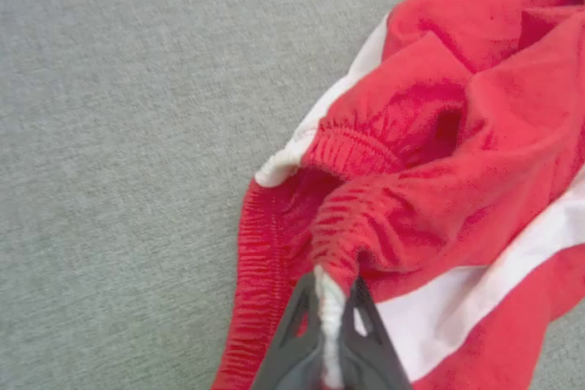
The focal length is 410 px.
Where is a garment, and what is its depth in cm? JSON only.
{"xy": [516, 137], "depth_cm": 12.8}
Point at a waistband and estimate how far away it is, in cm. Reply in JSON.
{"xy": [263, 304], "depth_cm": 14.8}
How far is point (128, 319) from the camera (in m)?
0.145
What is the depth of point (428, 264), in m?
0.122
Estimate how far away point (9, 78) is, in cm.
16.2
